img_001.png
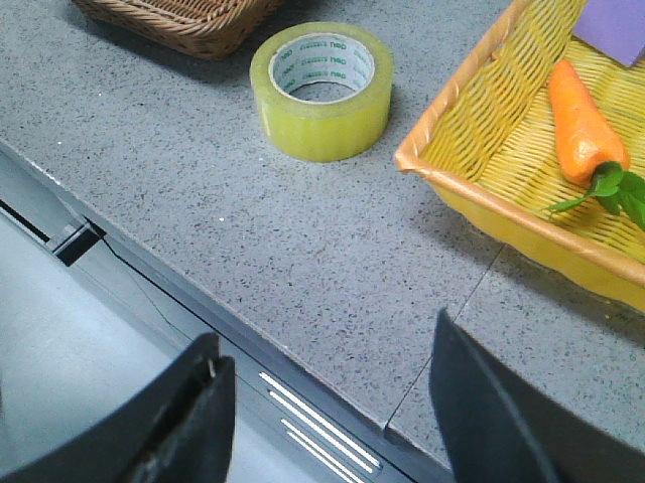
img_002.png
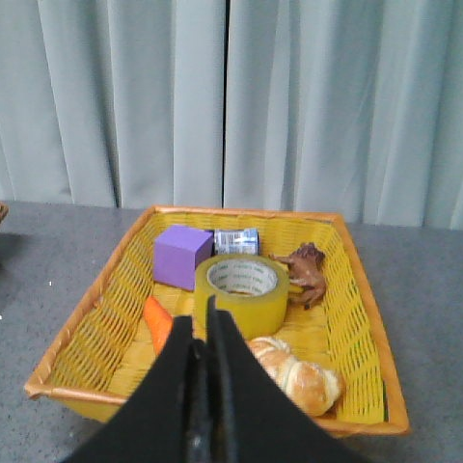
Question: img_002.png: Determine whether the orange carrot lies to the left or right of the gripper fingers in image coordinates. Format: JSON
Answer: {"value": "left"}

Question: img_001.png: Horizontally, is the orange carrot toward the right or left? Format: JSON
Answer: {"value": "right"}

